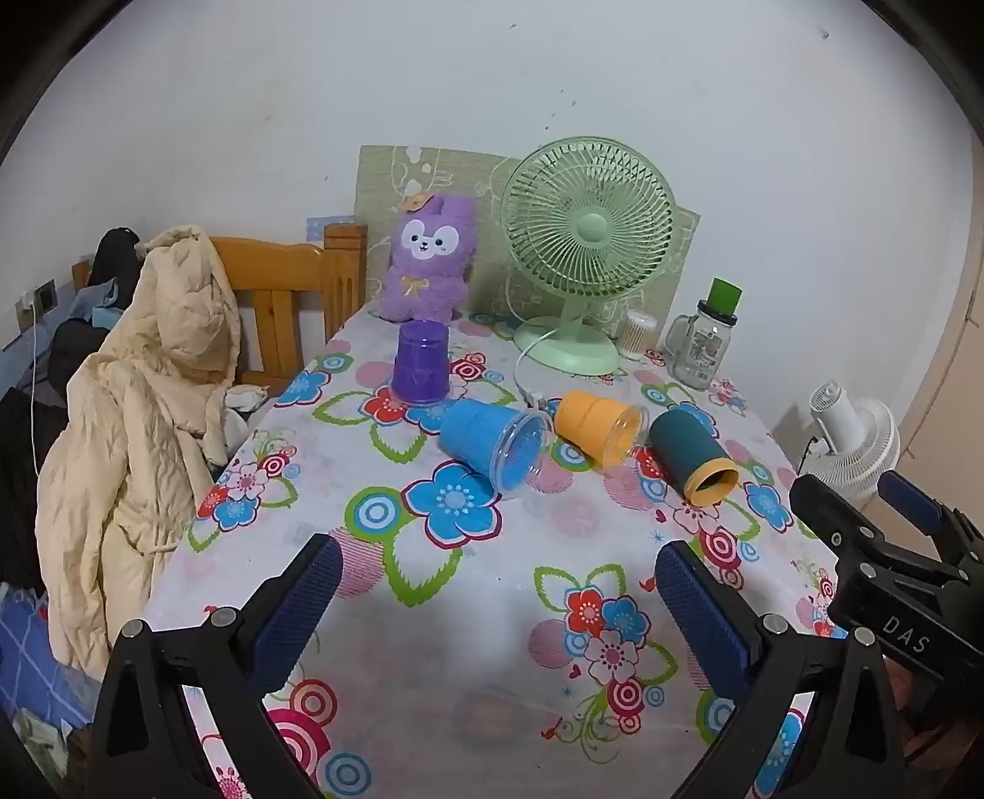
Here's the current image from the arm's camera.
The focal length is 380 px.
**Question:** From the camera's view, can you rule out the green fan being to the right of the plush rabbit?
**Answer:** No

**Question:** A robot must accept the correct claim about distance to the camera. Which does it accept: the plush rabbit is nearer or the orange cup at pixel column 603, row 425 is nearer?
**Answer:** The orange cup is nearer

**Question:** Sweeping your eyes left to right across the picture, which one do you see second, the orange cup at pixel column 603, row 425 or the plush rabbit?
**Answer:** The orange cup

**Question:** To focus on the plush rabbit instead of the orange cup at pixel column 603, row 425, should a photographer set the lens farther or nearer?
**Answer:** Farther

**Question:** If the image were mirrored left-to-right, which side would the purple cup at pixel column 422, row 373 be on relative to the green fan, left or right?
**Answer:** Right

